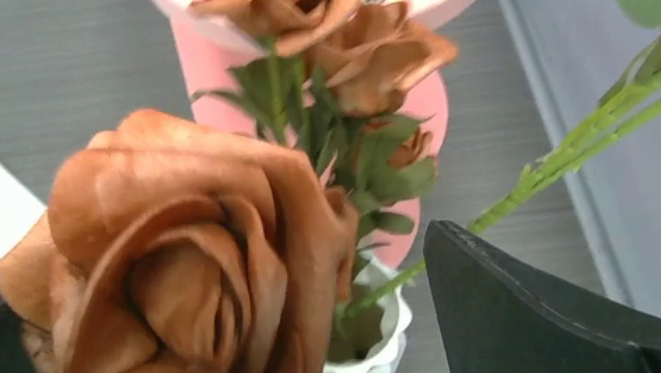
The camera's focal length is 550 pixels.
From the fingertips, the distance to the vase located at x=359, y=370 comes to 146 mm.
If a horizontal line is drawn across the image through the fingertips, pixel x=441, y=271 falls below it.
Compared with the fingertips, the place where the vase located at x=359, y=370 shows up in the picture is lower.
